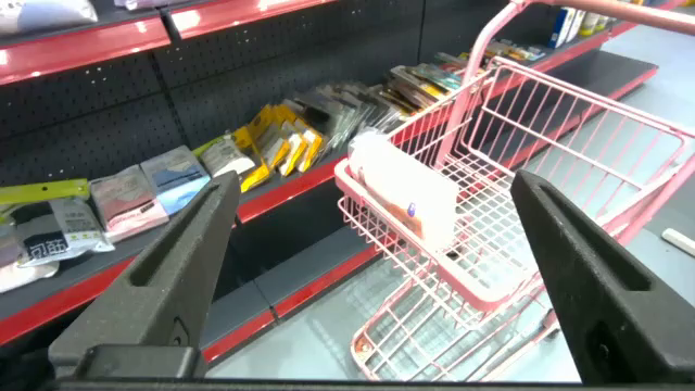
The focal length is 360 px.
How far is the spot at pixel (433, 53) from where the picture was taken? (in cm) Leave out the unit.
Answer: 125.0
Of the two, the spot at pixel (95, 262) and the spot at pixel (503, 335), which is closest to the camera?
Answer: spot at pixel (95, 262)
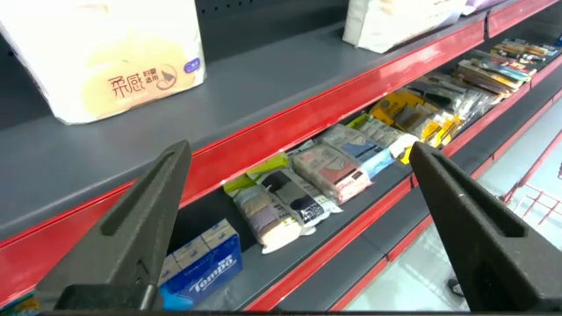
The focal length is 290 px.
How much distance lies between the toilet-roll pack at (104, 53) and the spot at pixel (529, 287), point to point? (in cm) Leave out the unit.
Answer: 30.7
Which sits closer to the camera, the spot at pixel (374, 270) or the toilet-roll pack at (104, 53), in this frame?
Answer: toilet-roll pack at (104, 53)
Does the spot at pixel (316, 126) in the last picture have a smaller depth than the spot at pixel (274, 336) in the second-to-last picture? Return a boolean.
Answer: True
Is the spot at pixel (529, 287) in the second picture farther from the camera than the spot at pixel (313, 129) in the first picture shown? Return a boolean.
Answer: False
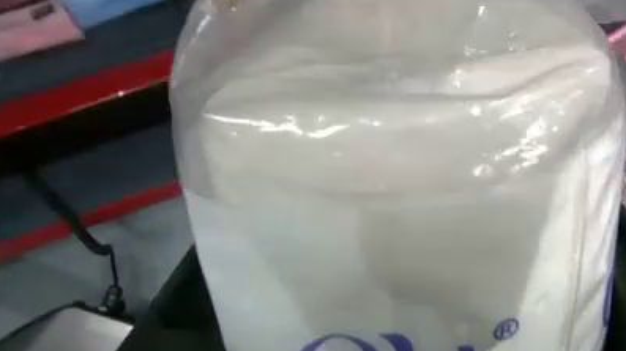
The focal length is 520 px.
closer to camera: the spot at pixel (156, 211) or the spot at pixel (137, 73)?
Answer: spot at pixel (137, 73)
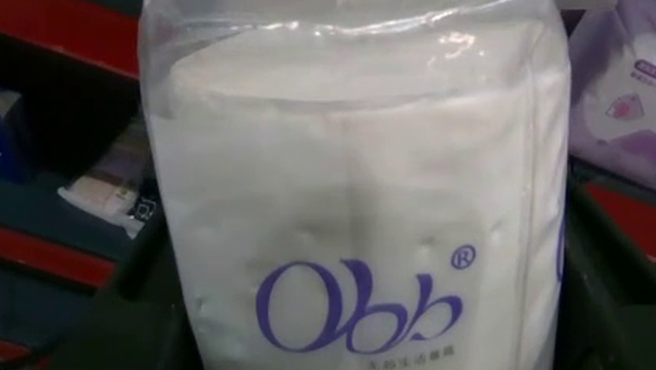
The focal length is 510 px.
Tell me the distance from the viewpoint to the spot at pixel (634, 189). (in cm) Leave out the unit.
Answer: 33.3
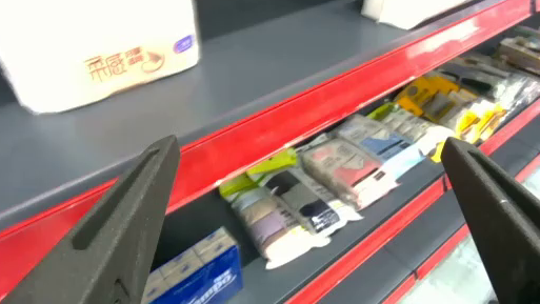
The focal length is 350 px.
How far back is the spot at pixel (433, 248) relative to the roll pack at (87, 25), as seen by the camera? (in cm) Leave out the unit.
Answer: 80.7
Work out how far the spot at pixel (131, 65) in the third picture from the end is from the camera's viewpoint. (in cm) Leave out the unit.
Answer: 72.3
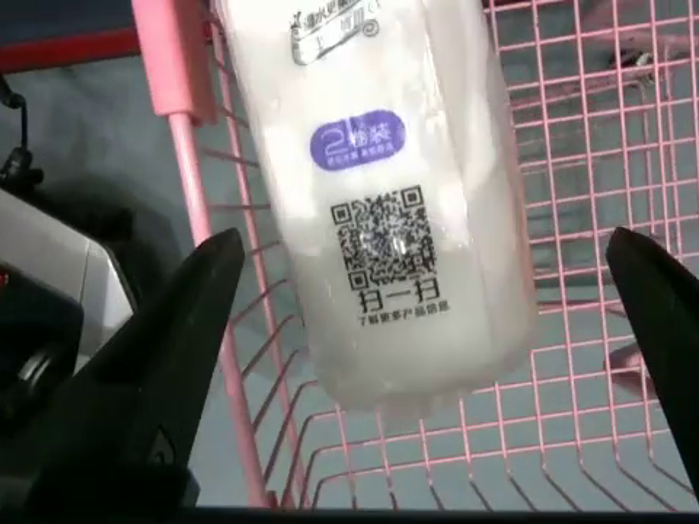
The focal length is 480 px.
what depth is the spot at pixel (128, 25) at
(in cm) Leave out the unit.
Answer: 76.6
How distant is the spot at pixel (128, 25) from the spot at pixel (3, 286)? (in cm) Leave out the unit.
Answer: 43.6
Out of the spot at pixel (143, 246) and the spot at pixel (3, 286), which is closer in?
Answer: spot at pixel (3, 286)
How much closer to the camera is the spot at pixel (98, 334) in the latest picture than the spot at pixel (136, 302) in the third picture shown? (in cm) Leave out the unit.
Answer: 44.5
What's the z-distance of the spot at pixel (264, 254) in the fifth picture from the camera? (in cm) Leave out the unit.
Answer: 63.4
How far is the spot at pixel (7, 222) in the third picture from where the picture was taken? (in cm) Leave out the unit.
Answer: 111.6
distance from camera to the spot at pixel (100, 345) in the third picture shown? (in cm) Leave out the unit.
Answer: 89.2
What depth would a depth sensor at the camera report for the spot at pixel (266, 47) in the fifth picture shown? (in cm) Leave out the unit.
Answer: 35.9
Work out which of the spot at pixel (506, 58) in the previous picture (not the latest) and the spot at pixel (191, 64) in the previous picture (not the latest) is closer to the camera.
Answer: spot at pixel (191, 64) in the previous picture (not the latest)
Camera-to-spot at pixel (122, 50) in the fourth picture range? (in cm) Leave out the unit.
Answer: 30.8
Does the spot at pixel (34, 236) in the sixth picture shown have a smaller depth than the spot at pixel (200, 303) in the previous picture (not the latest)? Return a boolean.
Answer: False
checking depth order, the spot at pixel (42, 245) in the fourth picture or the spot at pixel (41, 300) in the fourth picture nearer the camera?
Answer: spot at pixel (42, 245) in the fourth picture
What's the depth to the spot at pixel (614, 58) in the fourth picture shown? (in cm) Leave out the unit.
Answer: 27.9
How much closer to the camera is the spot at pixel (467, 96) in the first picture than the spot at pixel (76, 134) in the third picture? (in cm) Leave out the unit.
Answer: 41.9
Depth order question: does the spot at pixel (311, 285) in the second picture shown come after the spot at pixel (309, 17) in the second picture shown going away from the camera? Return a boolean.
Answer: True
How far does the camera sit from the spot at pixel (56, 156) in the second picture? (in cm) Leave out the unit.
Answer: 24.4
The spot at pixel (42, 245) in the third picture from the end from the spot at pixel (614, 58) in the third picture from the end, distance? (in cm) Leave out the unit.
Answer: 66.4
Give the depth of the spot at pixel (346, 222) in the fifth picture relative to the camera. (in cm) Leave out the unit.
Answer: 69.2
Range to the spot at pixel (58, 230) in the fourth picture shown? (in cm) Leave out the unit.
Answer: 65.2
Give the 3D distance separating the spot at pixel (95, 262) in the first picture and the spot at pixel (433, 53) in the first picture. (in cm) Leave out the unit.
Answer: 117.9
